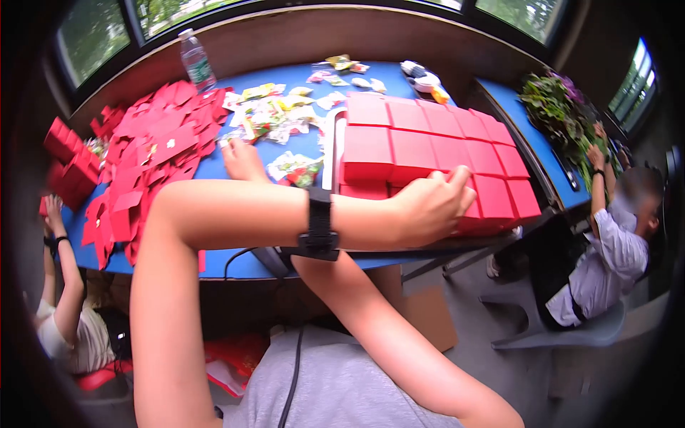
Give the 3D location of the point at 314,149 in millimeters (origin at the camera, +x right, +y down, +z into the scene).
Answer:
(-59, -104, 413)

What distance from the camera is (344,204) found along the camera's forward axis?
196mm

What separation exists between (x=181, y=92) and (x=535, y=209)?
0.929 metres

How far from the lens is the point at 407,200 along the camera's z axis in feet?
0.712

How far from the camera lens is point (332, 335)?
1.225 feet

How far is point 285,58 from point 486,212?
0.663 meters

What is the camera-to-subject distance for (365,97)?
0.347 meters

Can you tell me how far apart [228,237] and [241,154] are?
20.6 cm

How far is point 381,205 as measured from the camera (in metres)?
0.207

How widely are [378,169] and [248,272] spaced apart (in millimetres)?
243

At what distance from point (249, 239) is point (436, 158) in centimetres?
26.7

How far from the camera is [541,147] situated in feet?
1.603

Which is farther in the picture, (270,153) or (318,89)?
(318,89)

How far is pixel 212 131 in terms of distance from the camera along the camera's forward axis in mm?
401

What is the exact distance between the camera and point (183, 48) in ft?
1.118

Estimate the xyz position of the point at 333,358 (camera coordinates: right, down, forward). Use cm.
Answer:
(-1.6, 19.9, 23.2)

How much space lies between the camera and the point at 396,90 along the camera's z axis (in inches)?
20.54

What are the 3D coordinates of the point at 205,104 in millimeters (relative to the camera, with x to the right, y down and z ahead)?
(-359, -254, 439)

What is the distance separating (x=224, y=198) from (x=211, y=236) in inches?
1.32
